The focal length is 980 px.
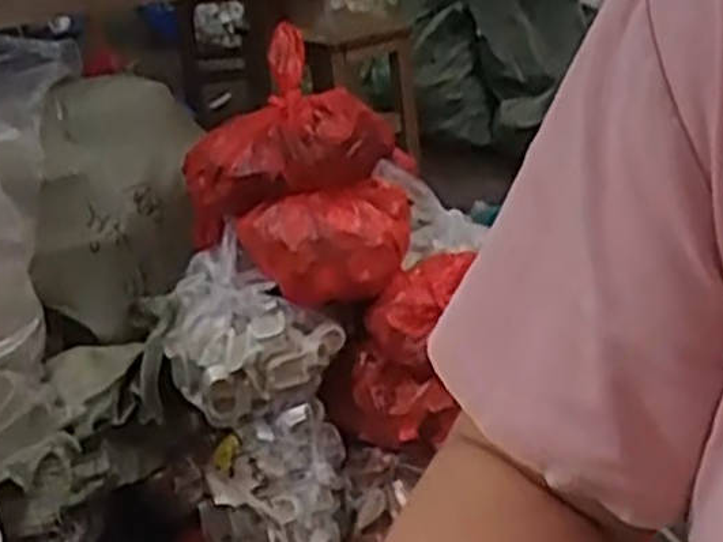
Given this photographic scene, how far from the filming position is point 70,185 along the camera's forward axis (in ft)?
4.438

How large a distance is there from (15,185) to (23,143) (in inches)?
2.90

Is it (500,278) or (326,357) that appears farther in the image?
(326,357)

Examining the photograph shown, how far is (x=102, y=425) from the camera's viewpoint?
1196mm

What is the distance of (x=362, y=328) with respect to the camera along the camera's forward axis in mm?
1255

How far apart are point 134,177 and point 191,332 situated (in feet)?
0.991

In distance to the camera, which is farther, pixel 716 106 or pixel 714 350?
pixel 714 350

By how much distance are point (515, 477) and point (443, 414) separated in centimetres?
88.5

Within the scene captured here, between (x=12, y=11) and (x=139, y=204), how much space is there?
375mm

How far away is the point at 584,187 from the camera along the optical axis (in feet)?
0.948

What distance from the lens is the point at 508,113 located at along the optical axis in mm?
2831

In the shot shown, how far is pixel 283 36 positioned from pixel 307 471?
1.938 ft

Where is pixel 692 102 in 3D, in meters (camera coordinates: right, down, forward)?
(0.085, -0.043, 0.252)

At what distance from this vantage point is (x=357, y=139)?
1331 mm

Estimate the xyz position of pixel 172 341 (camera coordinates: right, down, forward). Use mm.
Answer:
(-244, 91, 1278)

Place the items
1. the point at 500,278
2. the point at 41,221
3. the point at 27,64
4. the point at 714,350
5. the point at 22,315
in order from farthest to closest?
1. the point at 27,64
2. the point at 41,221
3. the point at 22,315
4. the point at 500,278
5. the point at 714,350

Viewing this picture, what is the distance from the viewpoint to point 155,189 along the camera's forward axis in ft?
4.715

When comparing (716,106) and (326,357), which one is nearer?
(716,106)

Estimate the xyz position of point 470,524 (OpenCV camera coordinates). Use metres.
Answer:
(0.033, 0.078, 0.302)

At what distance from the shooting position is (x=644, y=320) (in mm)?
274

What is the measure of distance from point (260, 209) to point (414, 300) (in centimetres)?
23.5

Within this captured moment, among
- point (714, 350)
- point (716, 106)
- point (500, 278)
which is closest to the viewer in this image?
point (716, 106)

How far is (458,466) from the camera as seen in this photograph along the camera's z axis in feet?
1.096
